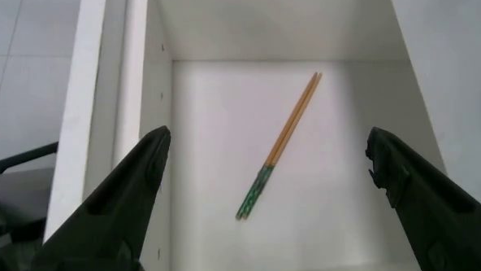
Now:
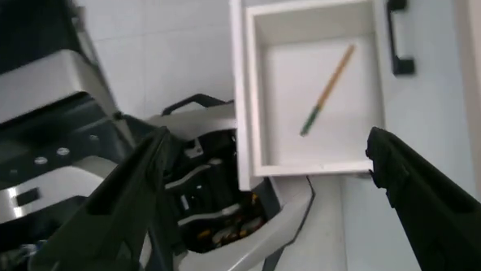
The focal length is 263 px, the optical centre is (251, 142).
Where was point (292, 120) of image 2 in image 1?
[222, 189]
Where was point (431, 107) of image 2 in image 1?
out of view
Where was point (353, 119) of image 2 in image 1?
[328, 188]
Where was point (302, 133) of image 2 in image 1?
[240, 216]
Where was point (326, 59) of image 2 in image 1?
[279, 89]
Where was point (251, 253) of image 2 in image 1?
out of view
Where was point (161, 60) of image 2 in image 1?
[28, 94]
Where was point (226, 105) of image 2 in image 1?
hidden
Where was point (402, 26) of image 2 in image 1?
out of view
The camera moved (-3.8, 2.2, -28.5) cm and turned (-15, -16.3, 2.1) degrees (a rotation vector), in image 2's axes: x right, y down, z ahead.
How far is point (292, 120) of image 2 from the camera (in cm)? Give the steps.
Match in image 1: (222, 189)
Lens distortion: small
Corrected for the turn = (222, 189) rotated by (15, 16.3, -2.1) degrees = (298, 119)
Parallax in x = 298 - 292 = 6 px, too small to triangulate
Depth by eye: about 61.4 cm
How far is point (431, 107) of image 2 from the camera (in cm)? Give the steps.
Match in image 1: out of view, so can't triangulate
Depth by eye: about 27.2 cm
